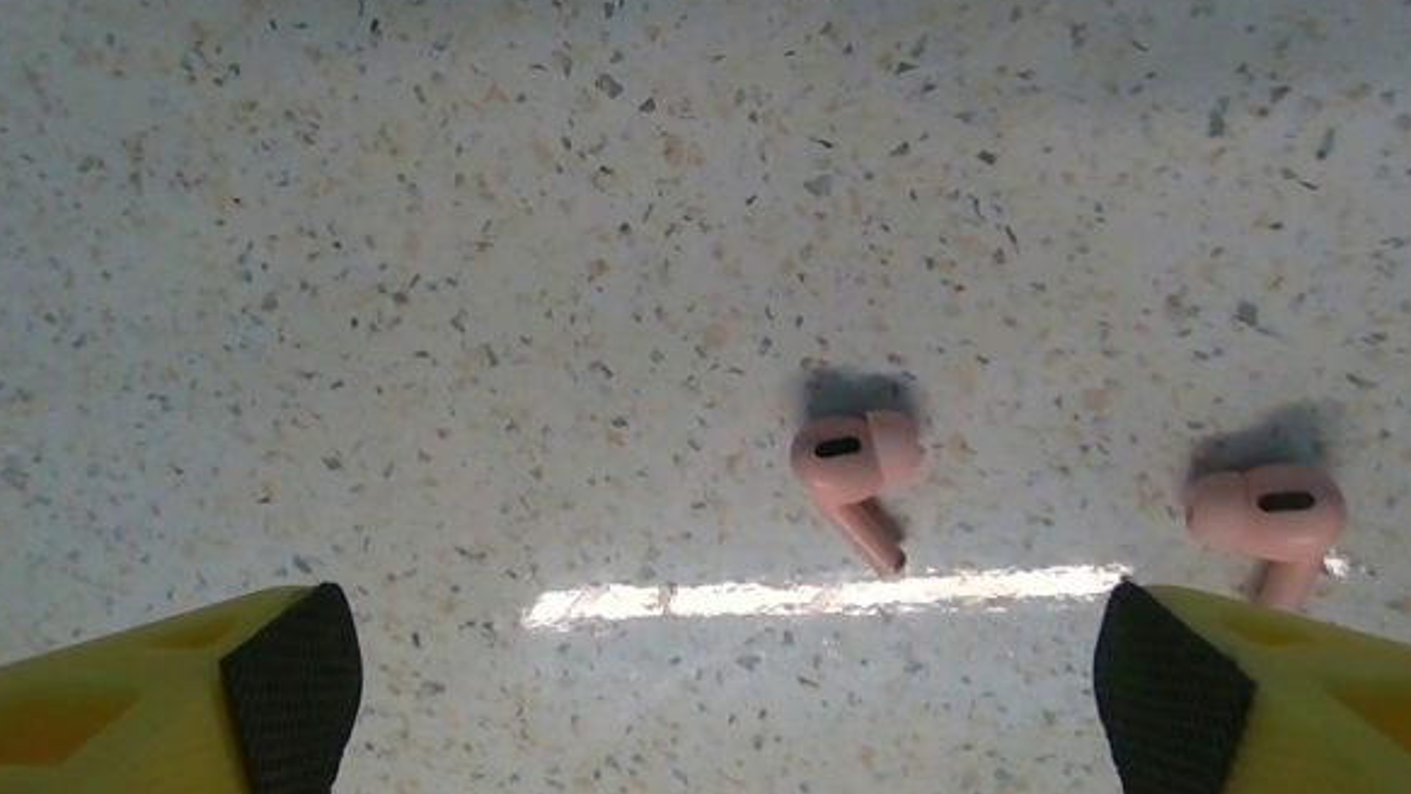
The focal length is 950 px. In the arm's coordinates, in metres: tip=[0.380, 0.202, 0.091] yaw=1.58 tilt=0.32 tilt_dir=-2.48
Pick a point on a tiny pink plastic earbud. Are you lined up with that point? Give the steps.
Tiny pink plastic earbud: at (848, 456)
Spot straight below the gripper: (809, 387)
Error right in the picture ~ 0.008 m
Error up in the picture ~ -0.007 m
Picture right, in the arm's axes = (cos(yaw), sin(yaw)) = (cos(1.58), sin(1.58)) = (-0.009, 1.000)
Picture up, in the arm's axes = (-sin(yaw), cos(yaw)) = (-1.000, -0.009)
Move = error right * picture right + error up * picture up = 0.008 * (-0.009, 1.000) + (-0.007) * (-1.000, -0.009) = (0.007, 0.008) m
Goal = tip + move = (0.380, 0.202) + (0.007, 0.008) = (0.387, 0.210) m
Length of the move = sqrt(0.007**2 + 0.008**2) = 0.011 m
Lined up (within 0.02 m)? 0.011 < 0.02, so yes
